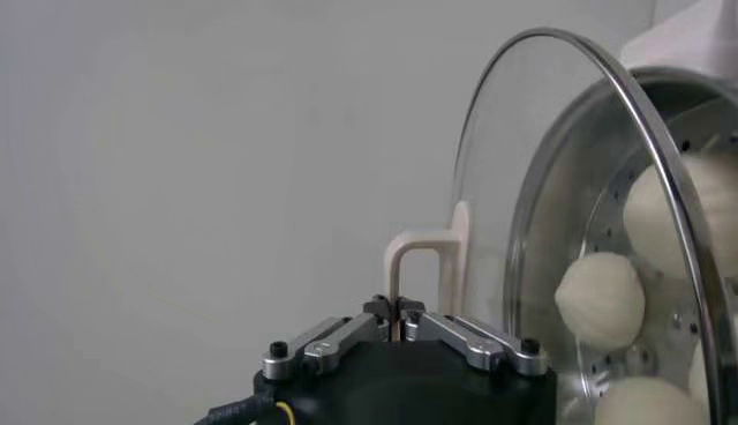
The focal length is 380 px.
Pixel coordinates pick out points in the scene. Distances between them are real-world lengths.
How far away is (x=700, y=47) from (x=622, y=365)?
23.1 cm

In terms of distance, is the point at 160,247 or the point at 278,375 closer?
the point at 278,375

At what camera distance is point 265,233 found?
551 millimetres

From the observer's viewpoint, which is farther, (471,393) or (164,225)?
(164,225)

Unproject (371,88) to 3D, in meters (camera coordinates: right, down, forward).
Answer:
(-0.001, -0.179, 0.531)

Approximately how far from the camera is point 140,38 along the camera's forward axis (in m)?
0.541

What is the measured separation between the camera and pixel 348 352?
169 millimetres

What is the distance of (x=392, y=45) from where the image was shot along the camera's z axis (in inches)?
20.59

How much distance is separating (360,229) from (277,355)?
39.9cm

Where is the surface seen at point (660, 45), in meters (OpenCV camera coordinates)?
(0.169, -0.100, 0.220)

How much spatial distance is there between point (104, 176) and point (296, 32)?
0.352m

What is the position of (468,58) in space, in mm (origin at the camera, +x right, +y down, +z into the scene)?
(133, -218, 523)

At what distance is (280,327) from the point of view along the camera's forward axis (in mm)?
563

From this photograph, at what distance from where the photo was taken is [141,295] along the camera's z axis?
1.857ft

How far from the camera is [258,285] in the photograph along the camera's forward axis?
55.8cm

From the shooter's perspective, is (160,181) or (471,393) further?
(160,181)

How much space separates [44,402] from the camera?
0.577 metres

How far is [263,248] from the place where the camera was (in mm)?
553

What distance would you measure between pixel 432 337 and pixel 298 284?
0.396 metres

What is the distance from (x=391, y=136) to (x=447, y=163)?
0.291 feet

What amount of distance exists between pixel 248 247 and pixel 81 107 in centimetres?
32.1
